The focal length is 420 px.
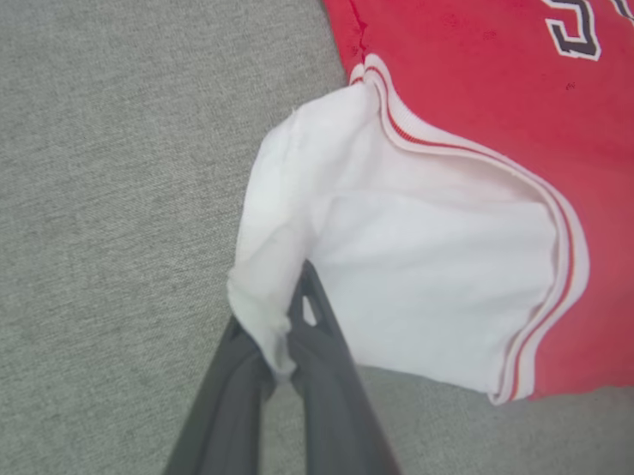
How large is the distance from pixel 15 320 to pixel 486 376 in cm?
17.6

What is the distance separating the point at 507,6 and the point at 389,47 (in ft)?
0.211

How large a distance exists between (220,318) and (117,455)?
0.059 metres

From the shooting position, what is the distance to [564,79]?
19.5 cm

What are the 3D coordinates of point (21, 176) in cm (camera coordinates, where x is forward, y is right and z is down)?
(15.6, -11.4, -2.4)

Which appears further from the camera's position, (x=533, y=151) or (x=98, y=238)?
(x=533, y=151)

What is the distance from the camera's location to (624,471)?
172 mm

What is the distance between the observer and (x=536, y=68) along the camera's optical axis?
0.634 ft

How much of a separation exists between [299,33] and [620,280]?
0.168 m

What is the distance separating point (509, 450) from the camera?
0.542 ft

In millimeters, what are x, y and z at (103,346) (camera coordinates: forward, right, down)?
(147, -77, 40)

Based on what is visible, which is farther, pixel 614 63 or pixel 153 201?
pixel 614 63

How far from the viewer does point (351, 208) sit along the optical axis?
5.84 inches

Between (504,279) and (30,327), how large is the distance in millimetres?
174

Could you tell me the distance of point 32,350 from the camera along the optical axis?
144mm

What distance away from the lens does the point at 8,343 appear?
143 millimetres

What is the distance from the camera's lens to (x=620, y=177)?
0.603 ft

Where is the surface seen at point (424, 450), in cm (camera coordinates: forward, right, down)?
(15.9, 4.1, 8.1)

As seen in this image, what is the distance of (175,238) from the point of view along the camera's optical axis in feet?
0.517

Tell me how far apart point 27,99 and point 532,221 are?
0.205m

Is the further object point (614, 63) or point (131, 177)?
point (614, 63)
